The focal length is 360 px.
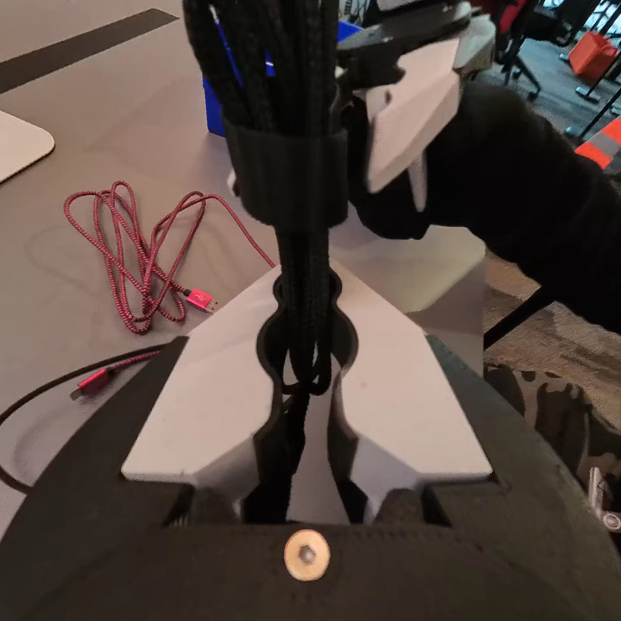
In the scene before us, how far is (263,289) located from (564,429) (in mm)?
390

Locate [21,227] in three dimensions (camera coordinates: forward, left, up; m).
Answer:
(0.304, 0.243, 0.070)

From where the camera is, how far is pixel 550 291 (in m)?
0.338

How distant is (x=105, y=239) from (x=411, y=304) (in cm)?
29.1

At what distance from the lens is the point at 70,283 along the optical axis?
28.6cm

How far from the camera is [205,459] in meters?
0.066

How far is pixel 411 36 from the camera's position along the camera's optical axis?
0.175 metres

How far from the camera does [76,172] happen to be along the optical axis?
1.163 ft

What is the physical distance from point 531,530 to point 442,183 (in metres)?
0.248

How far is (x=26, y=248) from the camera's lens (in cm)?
29.4

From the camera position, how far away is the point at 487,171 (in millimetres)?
255

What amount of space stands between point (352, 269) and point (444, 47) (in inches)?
8.93

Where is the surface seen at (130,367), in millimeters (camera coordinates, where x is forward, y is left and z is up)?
(262, 129, -40)

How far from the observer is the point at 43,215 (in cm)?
31.5

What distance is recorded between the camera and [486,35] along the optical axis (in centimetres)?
15.5

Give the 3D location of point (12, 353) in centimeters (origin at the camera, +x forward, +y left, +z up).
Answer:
(24.7, 20.2, -2.8)

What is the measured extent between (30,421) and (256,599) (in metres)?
0.249

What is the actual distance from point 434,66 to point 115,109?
16.52 inches
